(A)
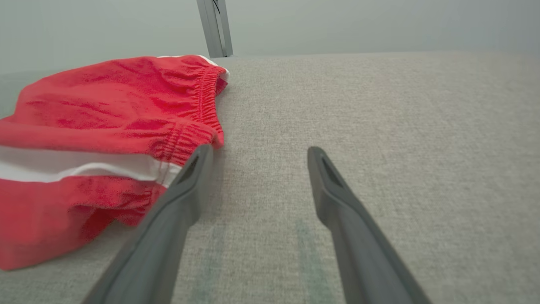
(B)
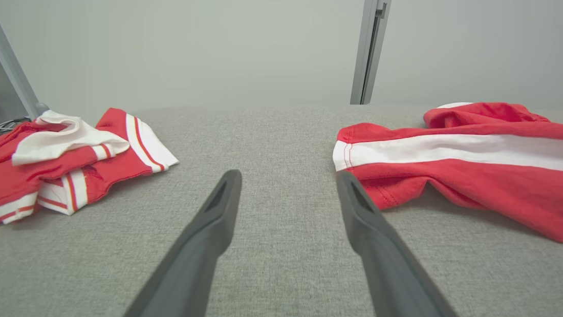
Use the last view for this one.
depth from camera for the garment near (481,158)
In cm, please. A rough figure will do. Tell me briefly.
Somewhere near 20 cm.
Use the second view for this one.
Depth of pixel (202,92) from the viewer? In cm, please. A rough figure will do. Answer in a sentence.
Its depth is about 75 cm.
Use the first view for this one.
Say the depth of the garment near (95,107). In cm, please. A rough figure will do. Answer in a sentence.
The depth is 17 cm.
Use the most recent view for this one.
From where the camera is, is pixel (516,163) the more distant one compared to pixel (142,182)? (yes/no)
no
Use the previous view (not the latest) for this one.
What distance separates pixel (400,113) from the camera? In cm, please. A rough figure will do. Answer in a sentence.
It's 21 cm away.
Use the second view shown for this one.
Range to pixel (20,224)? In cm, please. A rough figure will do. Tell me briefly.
About 23 cm from the camera.
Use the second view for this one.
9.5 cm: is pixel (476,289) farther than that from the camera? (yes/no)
yes
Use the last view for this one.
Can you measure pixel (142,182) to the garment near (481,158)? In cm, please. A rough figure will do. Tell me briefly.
Around 32 cm.
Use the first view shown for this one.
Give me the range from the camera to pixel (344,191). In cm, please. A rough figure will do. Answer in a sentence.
Pixel (344,191) sits about 8 cm away.
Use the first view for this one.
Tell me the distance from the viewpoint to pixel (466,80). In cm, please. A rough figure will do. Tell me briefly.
Depth: 25 cm.
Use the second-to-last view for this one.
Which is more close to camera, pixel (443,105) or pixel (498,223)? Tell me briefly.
Pixel (498,223).
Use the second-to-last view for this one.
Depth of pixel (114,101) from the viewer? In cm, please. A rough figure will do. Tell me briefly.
Roughly 19 cm from the viewpoint.
